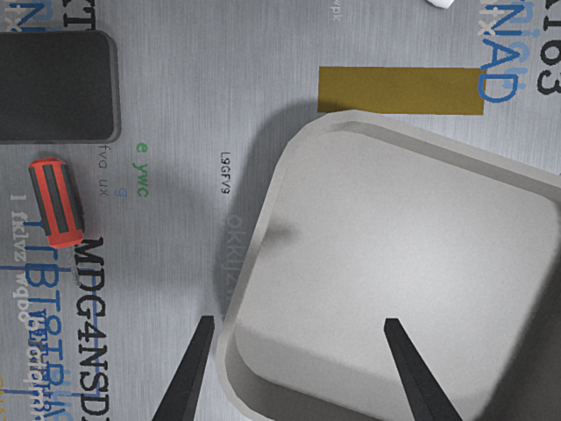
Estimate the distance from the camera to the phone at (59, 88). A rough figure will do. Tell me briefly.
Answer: The phone at (59, 88) sits 21 cm from the camera.
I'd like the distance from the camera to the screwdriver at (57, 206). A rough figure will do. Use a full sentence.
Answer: Looking through the camera, the screwdriver at (57, 206) is about 20 cm away.
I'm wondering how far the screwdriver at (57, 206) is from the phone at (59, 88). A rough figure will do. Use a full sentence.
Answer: Between the phone at (59, 88) and the screwdriver at (57, 206), the distance is 8 cm.
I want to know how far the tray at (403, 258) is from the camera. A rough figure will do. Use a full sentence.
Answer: The camera is separated from the tray at (403, 258) by 22 cm.
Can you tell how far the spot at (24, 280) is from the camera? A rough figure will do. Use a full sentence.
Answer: Measured from the camera, the spot at (24, 280) is 23 cm away.
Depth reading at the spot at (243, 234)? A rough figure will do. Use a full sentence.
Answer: The distance from the camera to the spot at (243, 234) is 22 cm.
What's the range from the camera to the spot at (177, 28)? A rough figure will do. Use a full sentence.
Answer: From where the picture was taken, the spot at (177, 28) is about 21 cm away.
